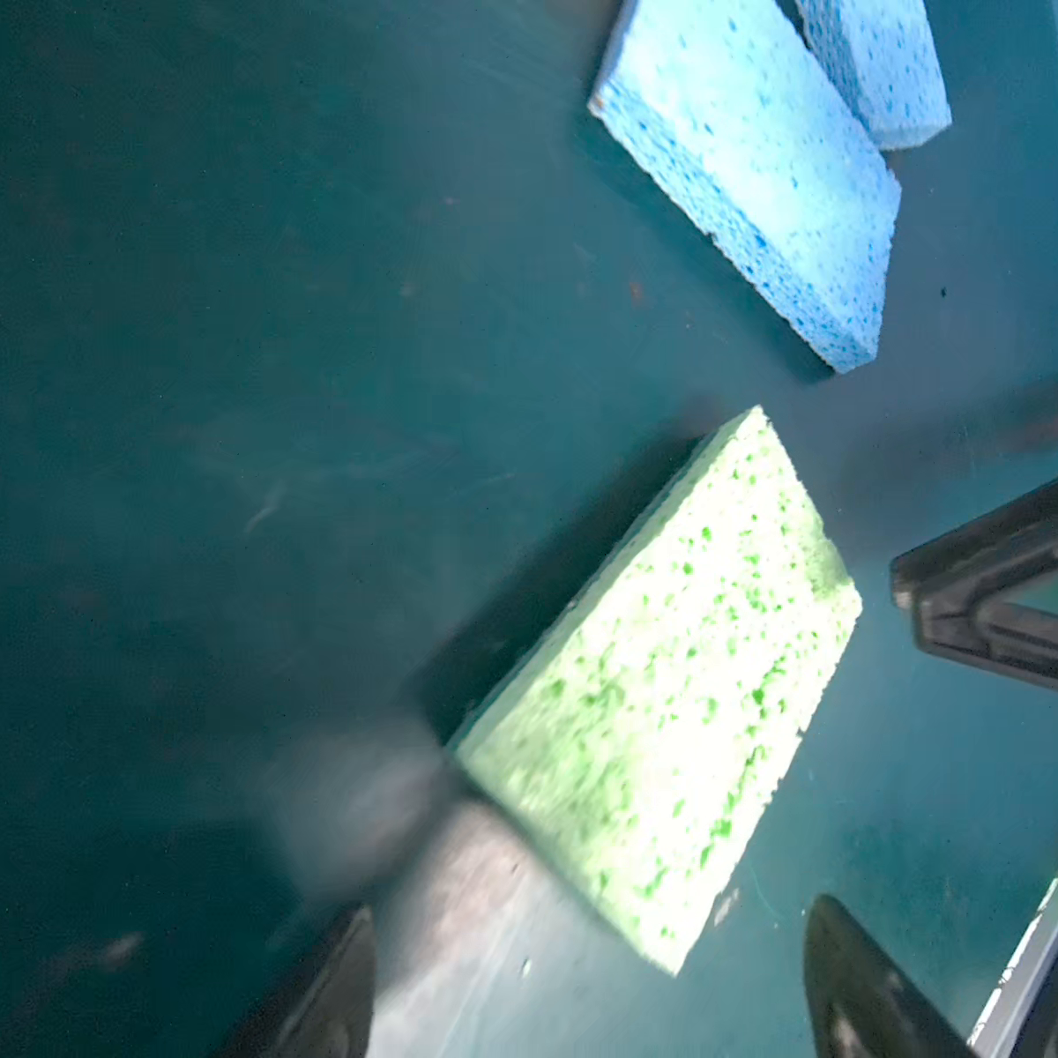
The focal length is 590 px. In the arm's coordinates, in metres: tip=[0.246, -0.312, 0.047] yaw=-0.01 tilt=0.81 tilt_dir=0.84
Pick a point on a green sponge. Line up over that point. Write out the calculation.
Green sponge: at (633, 740)
Spot straight below the gripper: (487, 862)
Gap right in the picture: about 0.024 m
Gap up in the picture: about 0.022 m
Picture right, in the arm's axes = (cos(yaw), sin(yaw)) = (cos(-0.01), sin(-0.01)) = (1.000, -0.010)
Picture up, in the arm's axes = (-sin(yaw), cos(yaw)) = (0.010, 1.000)
Move = gap right * picture right + gap up * picture up = 0.024 * (1.000, -0.010) + 0.022 * (0.010, 1.000) = (0.024, 0.022) m
Goal = tip + move = (0.246, -0.312) + (0.024, 0.022) = (0.270, -0.290) m
Length of the move = sqrt(0.024^2 + 0.022^2) = 0.033 m
Lined up to begin with (within 0.02 m)? 0.033 >= 0.02, so no
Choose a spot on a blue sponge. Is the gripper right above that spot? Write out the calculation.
Blue sponge: at (716, 97)
Spot straight below the gripper: (487, 862)
Gap right in the picture: about 0.058 m
Gap up in the picture: about 0.182 m
Picture right, in the arm's axes = (cos(yaw), sin(yaw)) = (cos(-0.01), sin(-0.01)) = (1.000, -0.010)
Picture up, in the arm's axes = (-sin(yaw), cos(yaw)) = (0.010, 1.000)
Move = gap right * picture right + gap up * picture up = 0.058 * (1.000, -0.010) + 0.182 * (0.010, 1.000) = (0.060, 0.181) m
Goal = tip + move = (0.246, -0.312) + (0.060, 0.181) = (0.306, -0.131) m
Length of the move = sqrt(0.060^2 + 0.181^2) = 0.191 m
Lined up (within 0.02 m)? 0.191 >= 0.02, so no
